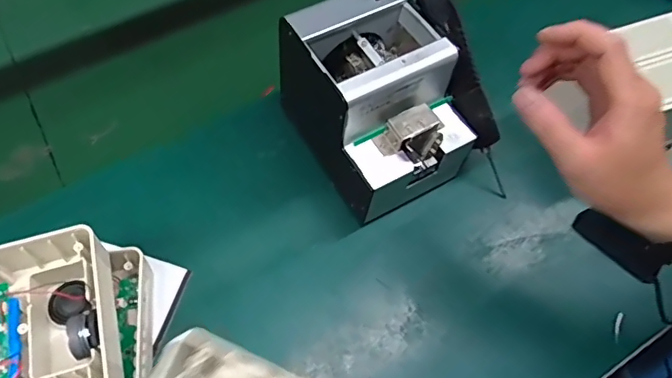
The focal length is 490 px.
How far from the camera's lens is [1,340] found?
37.5 centimetres

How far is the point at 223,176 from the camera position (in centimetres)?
55.5

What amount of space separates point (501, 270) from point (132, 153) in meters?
0.433

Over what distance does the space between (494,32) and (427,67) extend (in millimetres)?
760

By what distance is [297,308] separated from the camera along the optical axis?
0.485 meters

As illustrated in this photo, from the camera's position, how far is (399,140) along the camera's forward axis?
18.48 inches

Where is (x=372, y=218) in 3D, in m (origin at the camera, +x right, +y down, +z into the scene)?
(0.037, 0.030, 0.531)

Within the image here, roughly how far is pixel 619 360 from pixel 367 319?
0.769ft

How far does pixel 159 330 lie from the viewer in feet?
1.526

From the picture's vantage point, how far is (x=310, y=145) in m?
0.556

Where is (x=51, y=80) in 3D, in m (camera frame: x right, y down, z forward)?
(-0.369, -0.140, 0.607)

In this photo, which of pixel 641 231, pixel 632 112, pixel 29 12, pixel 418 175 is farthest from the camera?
pixel 29 12

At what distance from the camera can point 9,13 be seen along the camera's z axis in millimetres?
676

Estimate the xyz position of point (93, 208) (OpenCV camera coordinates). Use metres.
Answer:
(-0.273, 0.022, 0.535)

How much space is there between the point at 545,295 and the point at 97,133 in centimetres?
53.1

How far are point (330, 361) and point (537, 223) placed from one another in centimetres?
25.8

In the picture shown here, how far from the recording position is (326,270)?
50.0 cm

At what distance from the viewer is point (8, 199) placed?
527mm

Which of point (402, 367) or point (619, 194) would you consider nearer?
point (619, 194)

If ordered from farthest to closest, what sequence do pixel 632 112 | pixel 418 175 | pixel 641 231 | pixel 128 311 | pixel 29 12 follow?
pixel 29 12 > pixel 418 175 > pixel 128 311 > pixel 641 231 > pixel 632 112

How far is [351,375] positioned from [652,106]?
31.8 cm

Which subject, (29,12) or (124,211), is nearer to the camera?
(124,211)

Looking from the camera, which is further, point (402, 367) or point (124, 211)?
point (124, 211)
